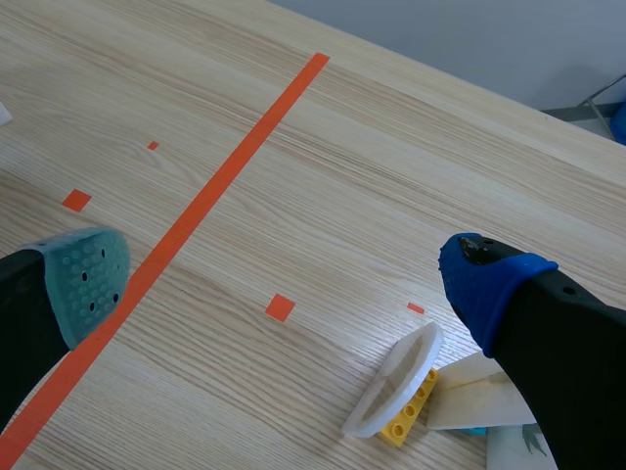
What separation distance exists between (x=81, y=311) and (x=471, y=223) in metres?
0.37

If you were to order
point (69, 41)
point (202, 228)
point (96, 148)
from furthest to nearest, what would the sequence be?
point (69, 41), point (96, 148), point (202, 228)

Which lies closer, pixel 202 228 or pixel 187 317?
pixel 187 317

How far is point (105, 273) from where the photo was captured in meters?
0.10

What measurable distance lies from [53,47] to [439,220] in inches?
19.15

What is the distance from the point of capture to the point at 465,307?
103 mm

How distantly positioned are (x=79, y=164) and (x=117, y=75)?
13.0 centimetres

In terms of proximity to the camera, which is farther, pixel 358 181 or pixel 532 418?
pixel 358 181

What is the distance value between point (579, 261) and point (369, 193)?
22.9 centimetres

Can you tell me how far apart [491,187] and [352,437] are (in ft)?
0.98

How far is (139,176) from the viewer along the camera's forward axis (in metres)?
0.37

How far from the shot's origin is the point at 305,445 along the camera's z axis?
28.0cm

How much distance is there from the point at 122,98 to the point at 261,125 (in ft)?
0.52

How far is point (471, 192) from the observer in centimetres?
41.7

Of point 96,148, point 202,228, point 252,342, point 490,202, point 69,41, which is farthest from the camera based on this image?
point 69,41

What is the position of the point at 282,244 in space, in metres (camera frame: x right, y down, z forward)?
(-0.034, 0.010, 0.358)

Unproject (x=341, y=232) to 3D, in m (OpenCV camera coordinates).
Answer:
(0.022, -0.001, 0.372)

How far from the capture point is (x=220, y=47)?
48.1 cm

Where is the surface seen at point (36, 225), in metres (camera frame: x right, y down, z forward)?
(-0.251, -0.007, 0.336)

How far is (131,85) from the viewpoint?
431 millimetres

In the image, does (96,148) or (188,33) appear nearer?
(96,148)

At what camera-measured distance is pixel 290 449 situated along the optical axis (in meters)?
0.28

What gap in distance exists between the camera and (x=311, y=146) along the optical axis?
0.42 meters
